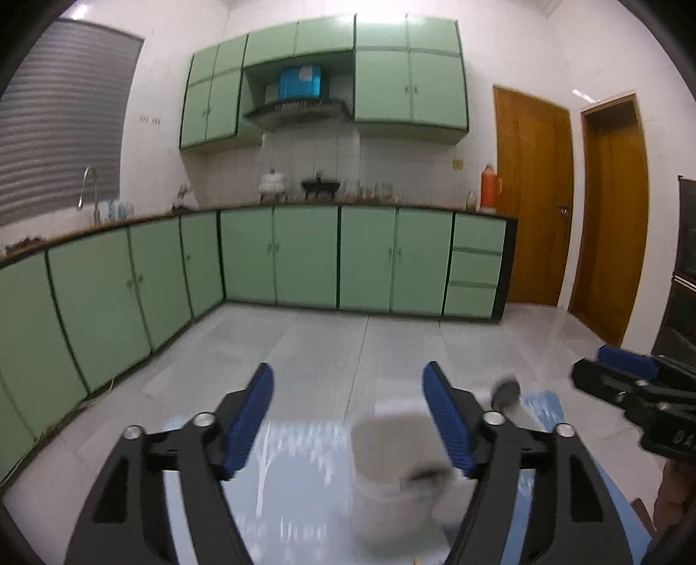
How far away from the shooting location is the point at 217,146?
1894 millimetres

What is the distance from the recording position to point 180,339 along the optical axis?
145.5cm

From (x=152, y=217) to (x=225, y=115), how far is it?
3.663ft

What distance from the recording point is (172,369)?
1.161 meters

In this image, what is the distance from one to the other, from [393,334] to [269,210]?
118.1 centimetres

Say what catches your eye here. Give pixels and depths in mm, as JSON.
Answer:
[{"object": "white utensil holder", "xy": [387, 461], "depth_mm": 150}]

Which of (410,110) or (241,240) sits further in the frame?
(241,240)

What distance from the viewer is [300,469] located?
24.7cm

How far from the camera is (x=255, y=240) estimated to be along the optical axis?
6.006 ft

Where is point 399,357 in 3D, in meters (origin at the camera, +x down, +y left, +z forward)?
(0.335, -0.274, 1.396)

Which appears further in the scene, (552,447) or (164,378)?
(164,378)

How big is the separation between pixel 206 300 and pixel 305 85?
184.4cm

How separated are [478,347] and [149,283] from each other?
6.403 feet

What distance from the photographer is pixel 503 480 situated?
47mm

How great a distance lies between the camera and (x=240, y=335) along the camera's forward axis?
5.157 ft

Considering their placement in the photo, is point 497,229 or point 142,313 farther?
point 497,229

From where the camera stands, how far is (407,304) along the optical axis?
5.932 ft

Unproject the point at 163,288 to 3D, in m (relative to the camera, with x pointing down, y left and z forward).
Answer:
(-0.041, 1.089, 1.300)
